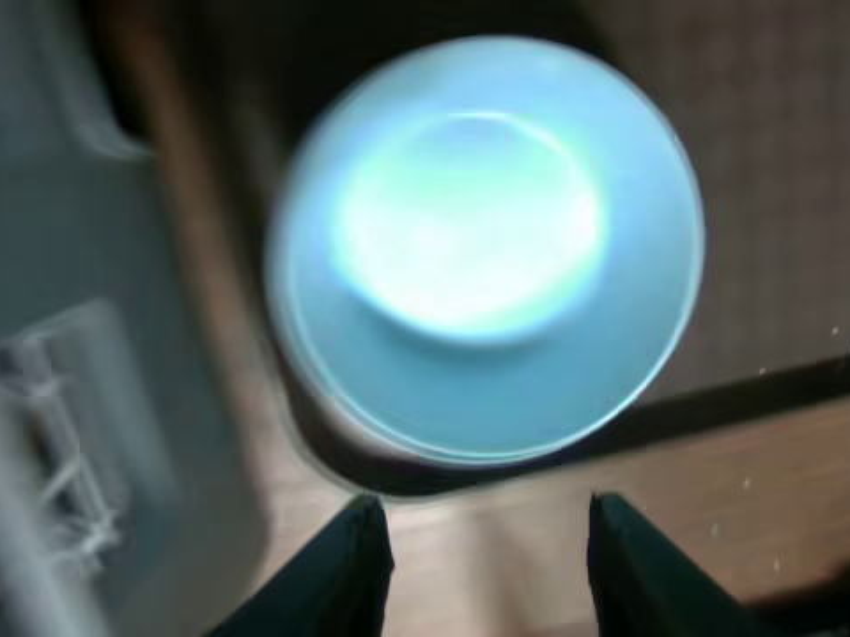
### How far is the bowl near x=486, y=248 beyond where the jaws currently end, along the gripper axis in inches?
4.9 inches

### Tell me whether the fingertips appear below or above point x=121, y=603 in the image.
above

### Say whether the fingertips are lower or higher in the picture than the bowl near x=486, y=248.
lower

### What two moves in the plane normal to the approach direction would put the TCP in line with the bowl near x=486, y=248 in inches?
0.1 inches right, 0.2 inches up

